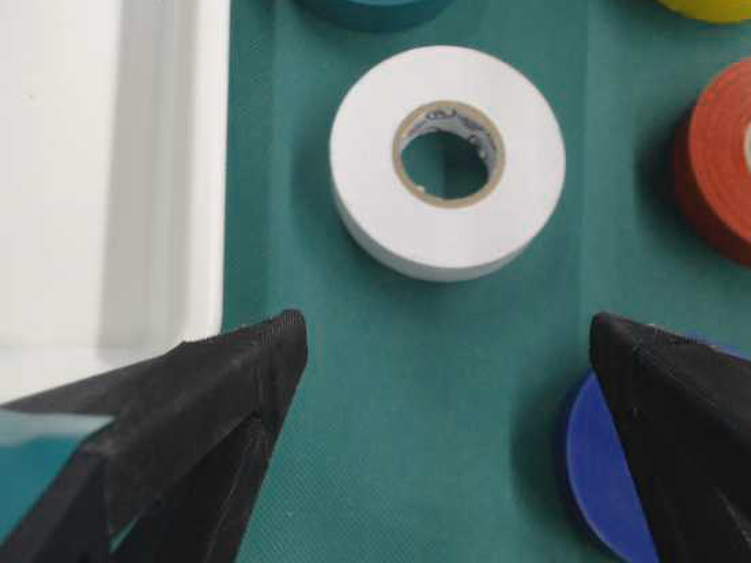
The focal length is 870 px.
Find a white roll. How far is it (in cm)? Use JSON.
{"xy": [455, 90], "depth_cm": 28.2}
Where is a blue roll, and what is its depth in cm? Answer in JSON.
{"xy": [373, 3], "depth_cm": 28.7}
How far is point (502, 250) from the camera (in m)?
0.271
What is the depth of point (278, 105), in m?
0.293
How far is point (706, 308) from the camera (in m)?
0.294
